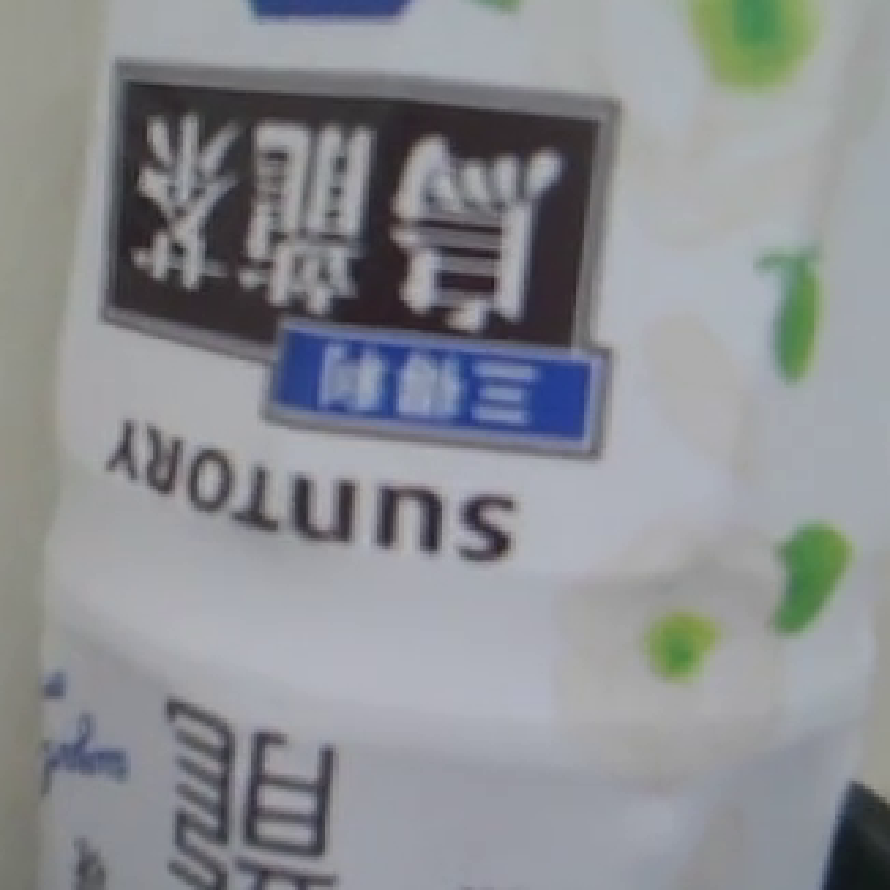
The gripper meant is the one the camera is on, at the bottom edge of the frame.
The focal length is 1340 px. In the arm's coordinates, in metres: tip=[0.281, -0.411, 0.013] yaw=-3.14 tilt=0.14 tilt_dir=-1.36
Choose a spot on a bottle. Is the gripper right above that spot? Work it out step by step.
Bottle: at (500, 309)
Going straight down, the gripper lands at: (347, 853)
Offset right in the image: about 0.008 m
Offset up in the image: about 0.051 m
Image right, in the arm's axes = (cos(yaw), sin(yaw)) = (cos(-3.14), sin(-3.14)) = (-1.000, -0.002)
Image up, in the arm's axes = (-sin(yaw), cos(yaw)) = (0.002, -1.000)
Move = offset right * image right + offset up * image up = 0.008 * (-1.000, -0.002) + 0.051 * (0.002, -1.000) = (-0.008, -0.051) m
New position = tip + move = (0.281, -0.411) + (-0.008, -0.051) = (0.273, -0.462) m
Distance to move = sqrt((-0.008)^2 + (-0.051)^2) = 0.052 m
Lined up (within 0.02 m)? 0.052 >= 0.02, so no
